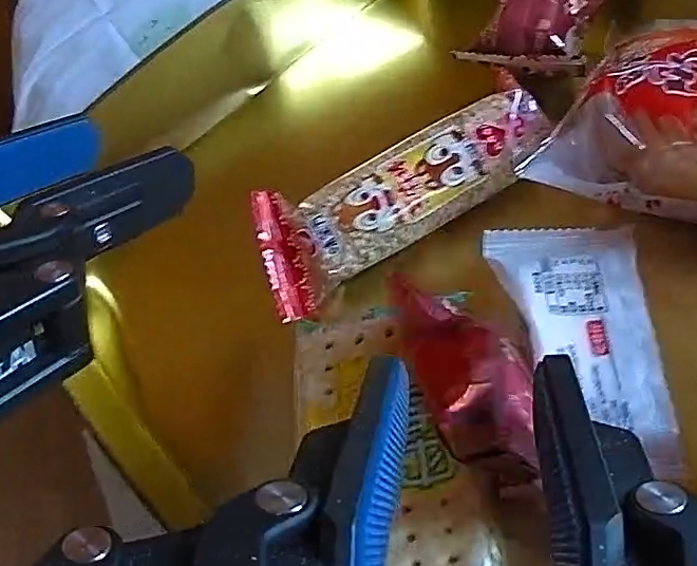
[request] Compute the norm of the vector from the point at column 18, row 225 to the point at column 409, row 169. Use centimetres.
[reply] 13.2 centimetres
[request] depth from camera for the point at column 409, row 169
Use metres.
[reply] 0.215 metres
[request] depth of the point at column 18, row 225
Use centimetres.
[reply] 12.3 centimetres
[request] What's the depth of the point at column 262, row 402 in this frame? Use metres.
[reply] 0.218 metres
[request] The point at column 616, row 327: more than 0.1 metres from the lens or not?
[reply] yes
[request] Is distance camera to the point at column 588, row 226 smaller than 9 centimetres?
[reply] no
